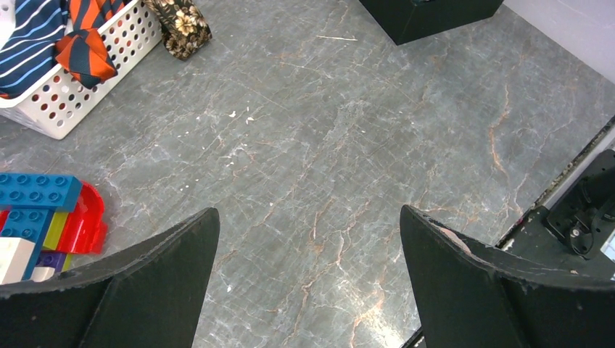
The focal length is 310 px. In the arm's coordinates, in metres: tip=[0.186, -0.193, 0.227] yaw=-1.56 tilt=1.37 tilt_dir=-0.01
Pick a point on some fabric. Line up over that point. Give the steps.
Fabric: at (186, 32)
Going straight down, the gripper lands at: (289, 285)
Gap right in the picture ≈ -0.154 m
Gap up in the picture ≈ 0.319 m
Picture right, in the arm's axes = (cos(yaw), sin(yaw)) = (cos(-1.56), sin(-1.56)) = (0.011, -1.000)
Picture up, in the arm's axes = (-sin(yaw), cos(yaw)) = (1.000, 0.011)
Move = gap right × picture right + gap up × picture up = -0.154 × (0.011, -1.000) + 0.319 × (1.000, 0.011) = (0.317, 0.158) m
New position = tip + move = (0.186, -0.193) + (0.317, 0.158) = (0.503, -0.035) m
Length of the move = √(0.317² + 0.158²) = 0.354 m
Lined up already (within 0.02 m)? 0.354 ≥ 0.02, so no
